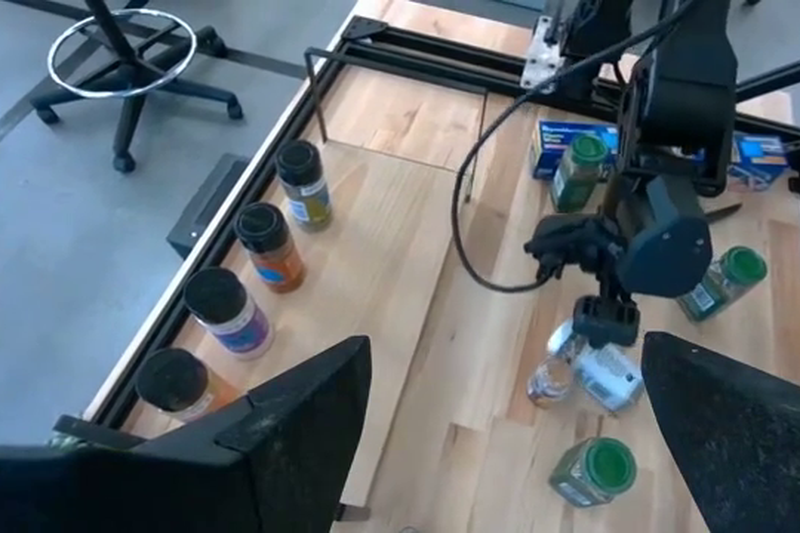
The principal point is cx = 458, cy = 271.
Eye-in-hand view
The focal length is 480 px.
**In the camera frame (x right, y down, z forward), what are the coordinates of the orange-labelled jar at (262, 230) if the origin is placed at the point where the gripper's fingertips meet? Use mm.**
-185, -55, 320

